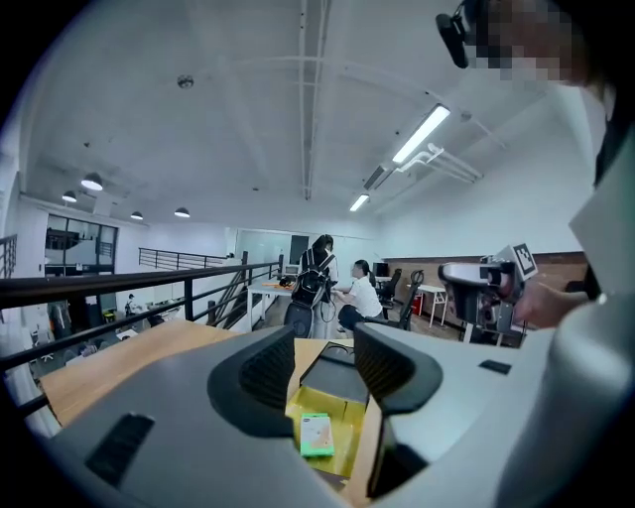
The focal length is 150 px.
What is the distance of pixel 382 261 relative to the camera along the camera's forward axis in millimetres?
5516

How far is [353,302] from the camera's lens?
1.778 meters

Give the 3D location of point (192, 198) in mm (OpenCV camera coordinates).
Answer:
(-5191, -2223, 4854)

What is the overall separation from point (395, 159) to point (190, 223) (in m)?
7.251

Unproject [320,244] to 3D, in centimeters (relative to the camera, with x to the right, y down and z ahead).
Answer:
(1.4, -9.3, 162.1)

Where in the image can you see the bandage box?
(318, 435)

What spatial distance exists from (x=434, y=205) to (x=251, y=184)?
5433mm

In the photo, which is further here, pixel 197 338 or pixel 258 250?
pixel 258 250

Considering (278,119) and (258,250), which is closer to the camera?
(278,119)

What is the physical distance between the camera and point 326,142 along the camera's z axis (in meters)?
2.578

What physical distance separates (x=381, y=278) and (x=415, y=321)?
212.8 centimetres

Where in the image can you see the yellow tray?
(347, 447)

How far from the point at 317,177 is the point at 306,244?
3460mm

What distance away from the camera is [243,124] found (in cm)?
212.3

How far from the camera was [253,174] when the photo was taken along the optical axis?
390.0 cm

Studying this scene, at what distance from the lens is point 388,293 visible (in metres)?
4.042

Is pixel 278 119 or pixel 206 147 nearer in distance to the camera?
pixel 278 119

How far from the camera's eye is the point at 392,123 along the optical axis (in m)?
1.858

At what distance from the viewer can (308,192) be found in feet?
15.884
